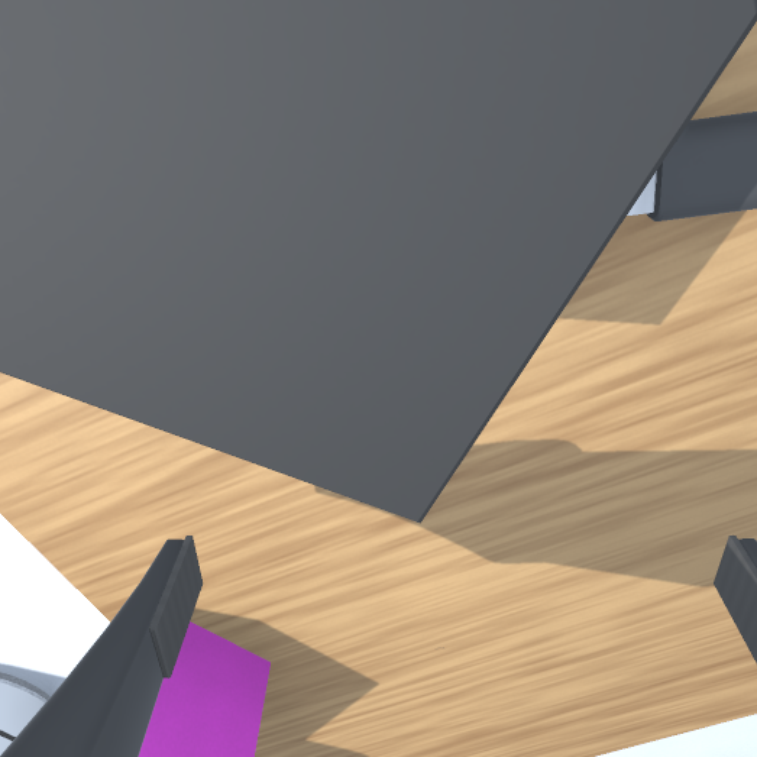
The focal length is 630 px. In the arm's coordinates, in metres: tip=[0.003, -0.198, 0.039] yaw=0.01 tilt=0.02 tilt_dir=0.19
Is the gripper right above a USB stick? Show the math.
USB stick: pixel (728, 167)
Where the gripper would land: (444, 455)
Gap right in the picture ≈ 0.044 m
Gap up in the picture ≈ 0.065 m
Picture right, in the arm's axes = (cos(yaw), sin(yaw)) = (cos(0.01), sin(0.01)) = (1.000, 0.010)
Picture up, in the arm's axes = (-sin(yaw), cos(yaw)) = (-0.010, 1.000)
Move = gap right · picture right + gap up · picture up = 0.044 · (1.000, 0.010) + 0.065 · (-0.010, 1.000) = (0.043, 0.065) m
Goal = tip + move = (0.003, -0.198) + (0.043, 0.065) = (0.046, -0.133) m
Length of the move = √(0.043² + 0.065²) = 0.078 m
Lined up (within 0.02 m)? 0.078 ≥ 0.02, so no
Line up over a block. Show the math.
Block: pixel (209, 701)
Where the gripper would land: (444, 455)
Gap right in the picture ≈ -0.058 m
Gap up in the picture ≈ -0.060 m
Picture right, in the arm's axes = (cos(yaw), sin(yaw)) = (cos(0.01), sin(0.01)) = (1.000, 0.010)
Picture up, in the arm's axes = (-sin(yaw), cos(yaw)) = (-0.010, 1.000)
Move = gap right · picture right + gap up · picture up = -0.058 · (1.000, 0.010) + (-0.060) · (-0.010, 1.000) = (-0.057, -0.061) m
Goal = tip + move = (0.003, -0.198) + (-0.057, -0.061) = (-0.054, -0.259) m
Length of the move = √((-0.057)² + (-0.061)²) = 0.083 m
Already lined up (within 0.02 m)? 0.083 ≥ 0.02, so no
